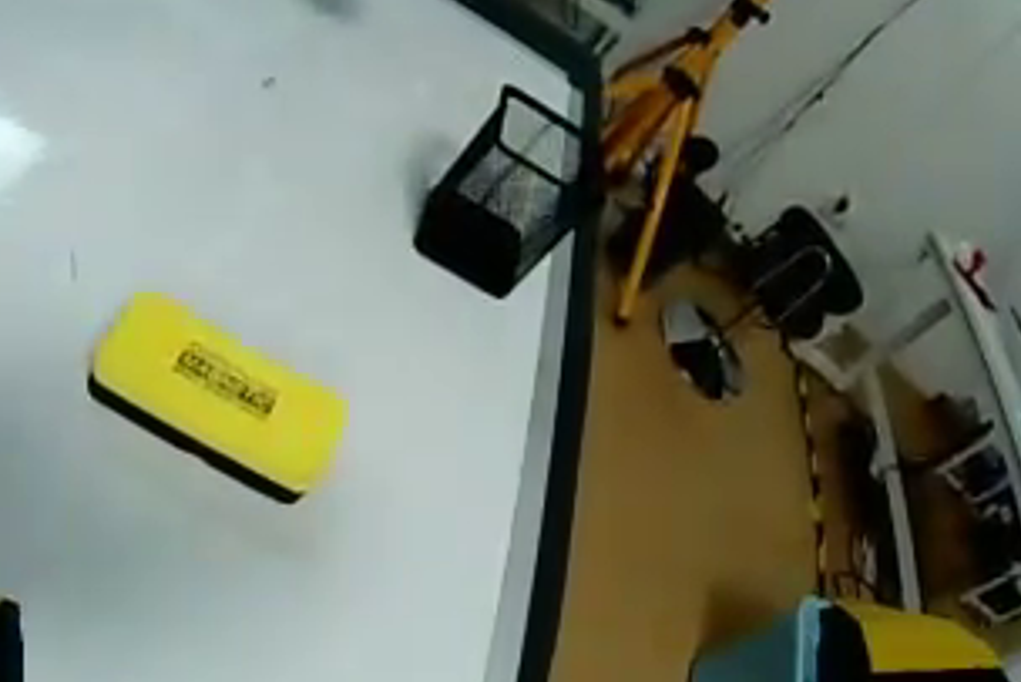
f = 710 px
Along whichever side is longest, how long is the yellow eraser (cm)? Number only.
Answer: 11.1
how far away is the yellow eraser from the camera in this shot
Use cm. Number only.
Answer: 28.9
